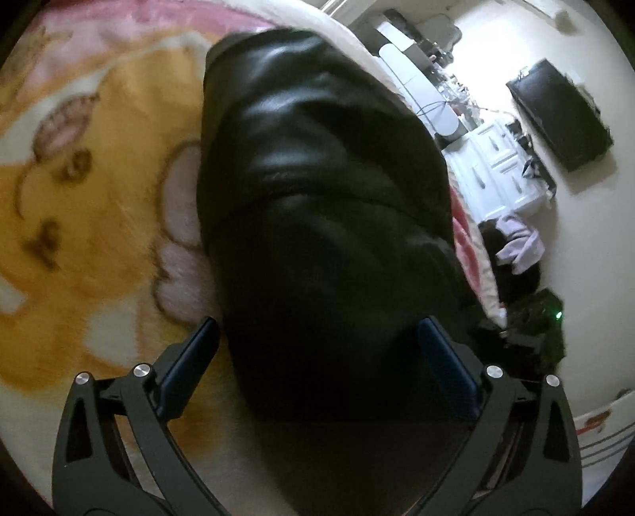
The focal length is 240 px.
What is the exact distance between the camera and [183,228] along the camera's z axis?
12.3 cm

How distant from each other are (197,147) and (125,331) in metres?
0.13

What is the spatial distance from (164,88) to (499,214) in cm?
137.2

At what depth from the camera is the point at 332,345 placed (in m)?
0.09

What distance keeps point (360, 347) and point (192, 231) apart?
106mm

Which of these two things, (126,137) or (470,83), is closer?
(126,137)

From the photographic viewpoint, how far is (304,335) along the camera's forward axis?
89 mm

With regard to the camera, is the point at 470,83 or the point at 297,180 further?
the point at 470,83

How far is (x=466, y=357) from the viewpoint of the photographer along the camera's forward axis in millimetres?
71

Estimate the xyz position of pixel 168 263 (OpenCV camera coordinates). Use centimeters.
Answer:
(-7.7, 0.6, 11.0)

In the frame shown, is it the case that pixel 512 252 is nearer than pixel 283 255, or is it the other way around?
pixel 283 255

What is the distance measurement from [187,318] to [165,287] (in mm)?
19

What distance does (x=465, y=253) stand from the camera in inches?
14.68

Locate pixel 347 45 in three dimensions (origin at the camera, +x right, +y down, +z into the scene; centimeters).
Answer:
(11.0, -74.4, 64.0)

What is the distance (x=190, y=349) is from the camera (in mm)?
79

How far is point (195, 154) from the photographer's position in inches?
5.70

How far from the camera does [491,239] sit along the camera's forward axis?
0.94 m

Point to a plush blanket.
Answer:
[99, 190]
